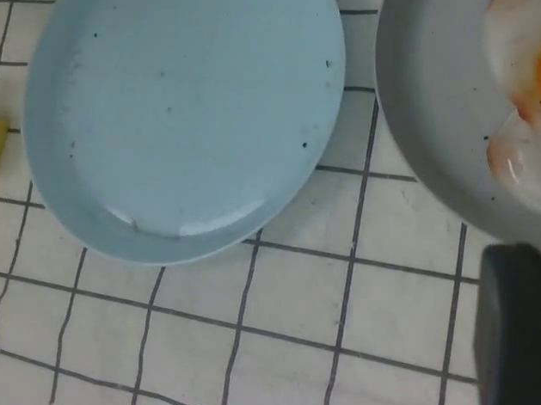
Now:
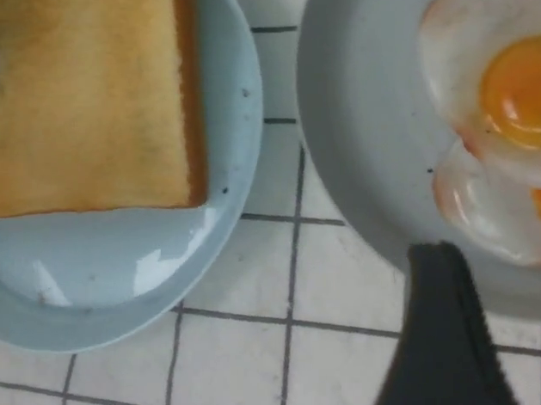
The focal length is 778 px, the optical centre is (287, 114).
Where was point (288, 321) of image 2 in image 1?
[351, 258]
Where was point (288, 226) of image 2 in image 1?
[357, 178]
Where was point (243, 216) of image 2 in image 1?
[318, 167]
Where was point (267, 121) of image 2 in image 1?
[347, 89]
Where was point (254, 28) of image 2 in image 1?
[341, 9]
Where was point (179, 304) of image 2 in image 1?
[255, 237]
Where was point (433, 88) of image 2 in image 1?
[494, 65]
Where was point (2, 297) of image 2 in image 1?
[102, 226]
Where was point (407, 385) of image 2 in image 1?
on the gripper
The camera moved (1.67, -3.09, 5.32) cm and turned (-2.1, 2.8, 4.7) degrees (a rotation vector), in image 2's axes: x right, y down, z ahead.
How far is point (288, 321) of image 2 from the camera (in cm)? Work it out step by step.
Same point in image 1: (351, 258)
Lens distortion: small
Without the rotation = (351, 258) rotated by (2.1, -2.8, -4.7) degrees = (323, 224)
Parallax in y = 224 - 321 = -97 px
Pixels from centre = 224 - 114 = 110 px
Depth = (focal length × move down - pixels from centre × move ahead) / parallax = (778 × (-3.09) - 110 × 5.32) / (-97) = (-2404.02 - 585.2) / (-97) = -2989.22 / (-97) = 30.8 cm
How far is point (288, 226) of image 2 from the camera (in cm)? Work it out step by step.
Same point in image 1: (357, 178)
Lens distortion: small
Without the rotation = (357, 178) rotated by (2.1, -2.8, -4.7) degrees = (323, 145)
Parallax in y = 145 - 226 = -81 px
Pixels from centre = 145 - 114 = 31 px
Depth = (focal length × move down - pixels from centre × move ahead) / parallax = (778 × (-3.09) - 31 × 5.32) / (-81) = (-2404.02 - 164.92) / (-81) = -2568.94 / (-81) = 31.7 cm
